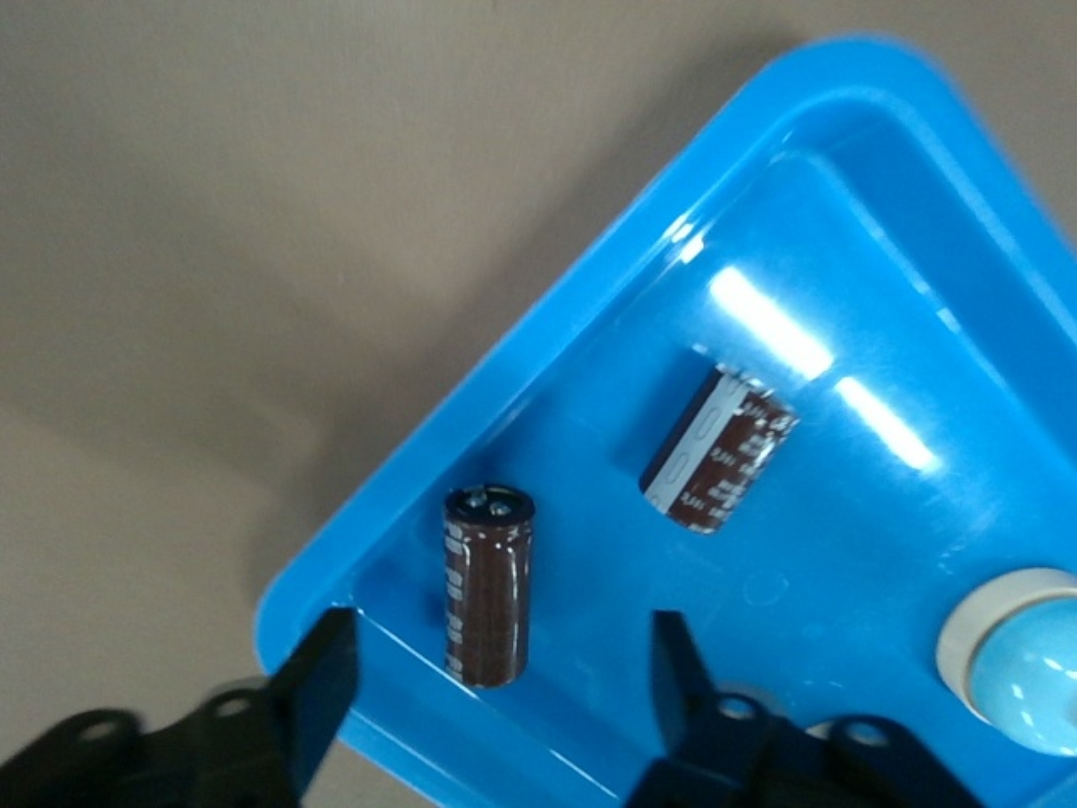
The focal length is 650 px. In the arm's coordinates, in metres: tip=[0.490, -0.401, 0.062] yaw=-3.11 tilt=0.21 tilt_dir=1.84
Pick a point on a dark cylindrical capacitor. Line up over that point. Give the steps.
Dark cylindrical capacitor: pixel (488, 517)
Spot straight below the gripper: (503, 573)
Error right in the picture ≈ -0.004 m
Error up in the picture ≈ 0.016 m
Picture right, in the arm's axes = (cos(yaw), sin(yaw)) = (cos(-3.11), sin(-3.11)) = (-1.000, -0.032)
Picture up, in the arm's axes = (-sin(yaw), cos(yaw)) = (0.032, -1.000)
Move = error right × picture right + error up × picture up = -0.004 × (-1.000, -0.032) + 0.016 × (0.032, -1.000) = (0.005, -0.016) m
Target = tip + move = (0.490, -0.401) + (0.005, -0.016) = (0.495, -0.417) m
Length of the move = √(0.005² + (-0.016)²) = 0.017 m
Lined up already (within 0.02 m)? 0.017 < 0.02, so yes
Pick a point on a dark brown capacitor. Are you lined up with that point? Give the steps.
Dark brown capacitor: pixel (731, 430)
Spot straight below the gripper: (503, 573)
Error right in the picture ≈ 0.067 m
Error up in the picture ≈ 0.045 m
Picture right, in the arm's axes = (cos(yaw), sin(yaw)) = (cos(-3.11), sin(-3.11)) = (-1.000, -0.032)
Picture up, in the arm's axes = (-sin(yaw), cos(yaw)) = (0.032, -1.000)
Move = error right × picture right + error up × picture up = 0.067 × (-1.000, -0.032) + 0.045 × (0.032, -1.000) = (-0.066, -0.047) m
Target = tip + move = (0.490, -0.401) + (-0.066, -0.047) = (0.424, -0.448) m
Length of the move = √((-0.066)² + (-0.047)²) = 0.081 m
Lined up (within 0.02 m)? 0.081 ≥ 0.02, so no
